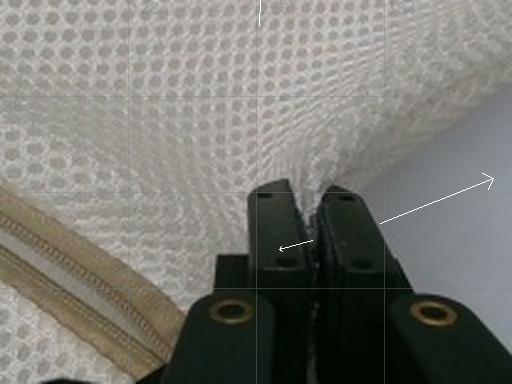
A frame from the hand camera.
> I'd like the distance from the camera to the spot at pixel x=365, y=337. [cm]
7.6 cm
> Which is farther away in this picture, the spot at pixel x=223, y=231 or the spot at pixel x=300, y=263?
the spot at pixel x=223, y=231
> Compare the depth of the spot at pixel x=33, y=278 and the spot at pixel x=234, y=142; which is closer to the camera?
the spot at pixel x=33, y=278
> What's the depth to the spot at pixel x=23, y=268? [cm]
11.6 cm
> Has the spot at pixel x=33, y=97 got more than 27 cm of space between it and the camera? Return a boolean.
false
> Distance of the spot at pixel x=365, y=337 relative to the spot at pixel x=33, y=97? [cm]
11.2 cm
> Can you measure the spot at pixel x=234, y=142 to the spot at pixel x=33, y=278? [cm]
6.0 cm
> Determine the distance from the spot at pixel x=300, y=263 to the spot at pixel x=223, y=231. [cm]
4.1 cm
